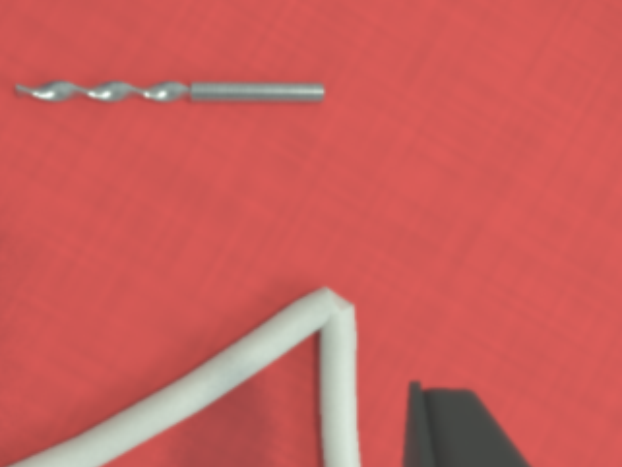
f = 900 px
What's the camera's distance to the spot at (340,62) in cm?
17.4
the camera and the spot at (373,115) less than 7.9 cm apart? Write 1 for yes and 0 for no.
0
How far from the spot at (373,115) is the spot at (270,276) in cm?
3.7
In three-dimensional space, how far apart are the spot at (279,332) and the spot at (214,33) in cm?
5.8
camera to the spot at (390,53) distance pls
In cm, please.
17.5
Measure the straight-line distance from the spot at (390,53) to the spot at (340,62). In cm, please.
1.0
What depth would a depth sensor at the camera report for the spot at (279,332) in cm?
16.7
What depth does the camera see the spot at (214,33) at in cm?
17.2
